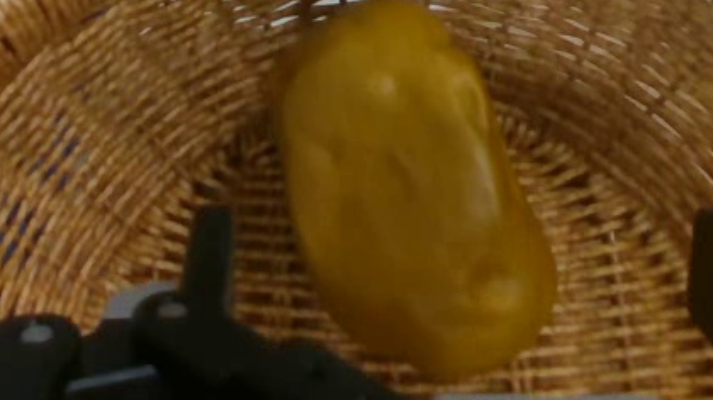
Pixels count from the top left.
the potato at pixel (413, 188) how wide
roughly 0.050 meters
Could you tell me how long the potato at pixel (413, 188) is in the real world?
roughly 0.086 meters
